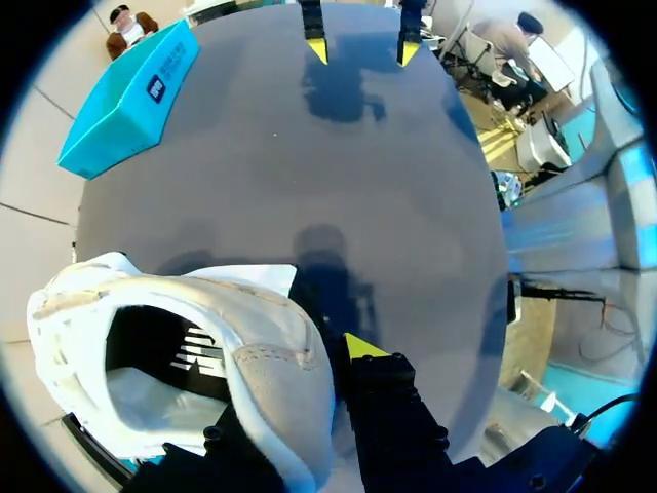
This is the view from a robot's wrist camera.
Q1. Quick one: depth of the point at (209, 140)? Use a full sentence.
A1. The scene depth at the point at (209, 140) is 296 mm.

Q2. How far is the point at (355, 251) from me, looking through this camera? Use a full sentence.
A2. The point at (355, 251) sits 290 mm from the camera.

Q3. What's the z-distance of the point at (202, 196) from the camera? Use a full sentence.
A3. The z-distance from the camera to the point at (202, 196) is 288 mm.

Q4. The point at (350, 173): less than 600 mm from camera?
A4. Yes.

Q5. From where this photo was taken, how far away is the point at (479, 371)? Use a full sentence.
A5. The scene depth at the point at (479, 371) is 281 mm.

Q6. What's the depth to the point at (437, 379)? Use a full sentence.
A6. The depth of the point at (437, 379) is 278 mm.

